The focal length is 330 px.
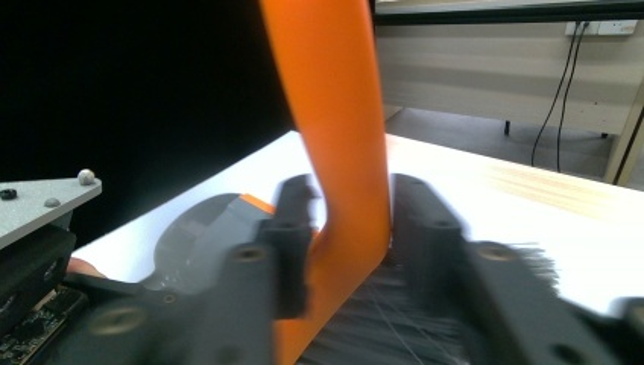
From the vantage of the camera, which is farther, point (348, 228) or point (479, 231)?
point (479, 231)

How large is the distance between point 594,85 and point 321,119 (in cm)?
141.5

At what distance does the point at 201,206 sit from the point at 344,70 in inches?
14.42

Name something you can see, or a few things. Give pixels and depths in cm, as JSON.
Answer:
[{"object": "orange handle", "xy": [334, 114], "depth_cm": 8.4}]

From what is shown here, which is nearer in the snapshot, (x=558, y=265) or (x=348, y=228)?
(x=348, y=228)

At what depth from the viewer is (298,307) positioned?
0.081 metres

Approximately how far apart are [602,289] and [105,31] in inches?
39.78

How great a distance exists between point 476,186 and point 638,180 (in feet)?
4.520

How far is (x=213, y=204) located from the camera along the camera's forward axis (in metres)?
0.418

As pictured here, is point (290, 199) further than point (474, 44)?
No

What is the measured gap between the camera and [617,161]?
3.888 feet

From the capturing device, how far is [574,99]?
3.806 ft

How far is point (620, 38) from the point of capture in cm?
101.1

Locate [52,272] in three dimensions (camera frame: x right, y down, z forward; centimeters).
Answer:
(-11.7, 3.9, 14.2)

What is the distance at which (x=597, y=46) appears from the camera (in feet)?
3.449

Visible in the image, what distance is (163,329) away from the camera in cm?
5.9

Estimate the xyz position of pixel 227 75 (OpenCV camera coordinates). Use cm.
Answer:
(-29.9, -34.4, 105.2)

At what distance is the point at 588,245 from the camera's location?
0.958 ft
